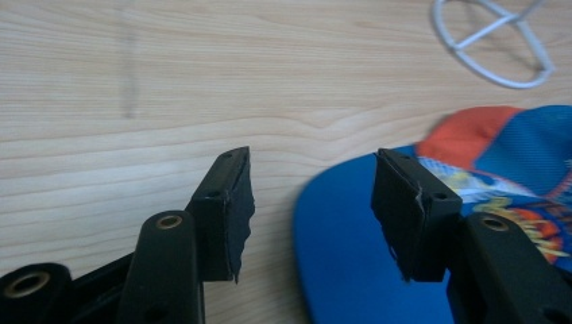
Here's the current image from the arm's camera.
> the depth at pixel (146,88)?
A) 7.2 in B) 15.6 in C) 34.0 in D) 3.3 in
A)
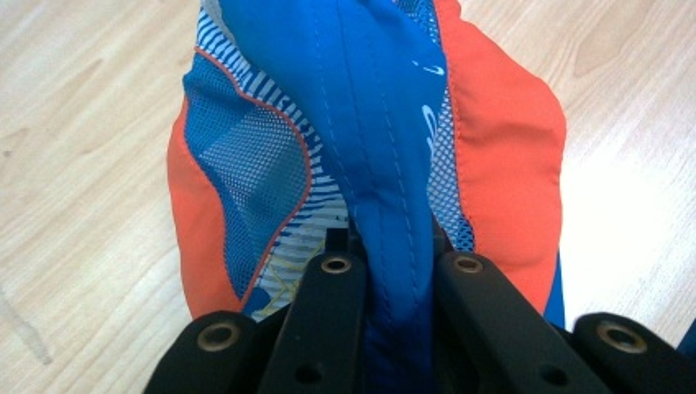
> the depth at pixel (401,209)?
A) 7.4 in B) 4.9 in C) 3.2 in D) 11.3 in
C)
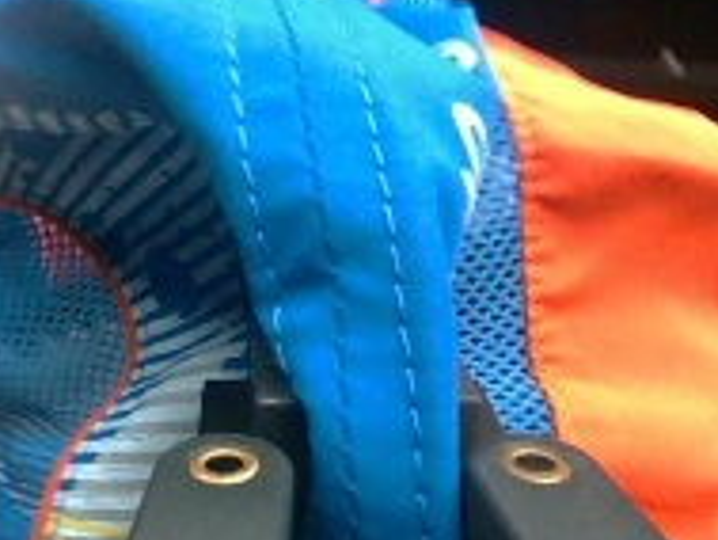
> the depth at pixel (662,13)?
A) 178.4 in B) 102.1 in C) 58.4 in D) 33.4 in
C)
